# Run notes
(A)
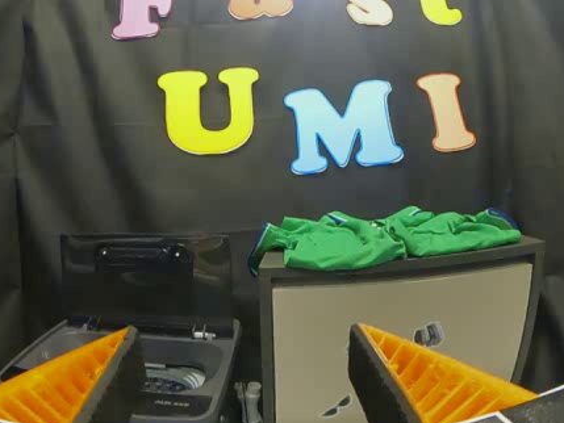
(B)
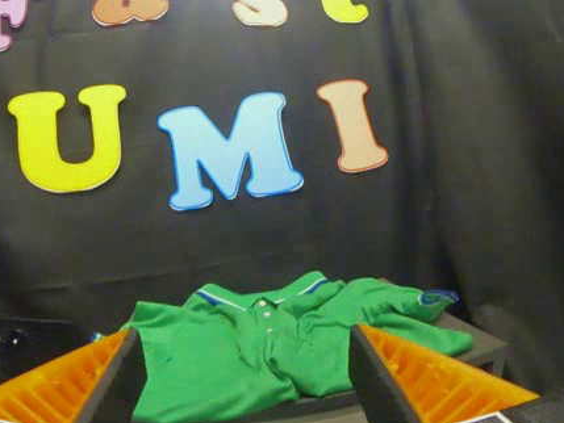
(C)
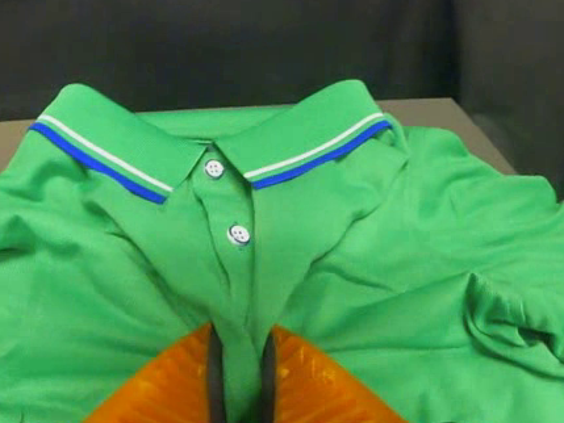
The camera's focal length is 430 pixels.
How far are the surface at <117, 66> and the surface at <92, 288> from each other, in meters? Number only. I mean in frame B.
0.69
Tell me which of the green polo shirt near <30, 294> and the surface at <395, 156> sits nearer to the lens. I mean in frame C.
green polo shirt near <30, 294>
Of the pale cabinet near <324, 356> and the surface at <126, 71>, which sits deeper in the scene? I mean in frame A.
surface at <126, 71>
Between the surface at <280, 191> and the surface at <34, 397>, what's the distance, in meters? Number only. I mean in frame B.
1.05
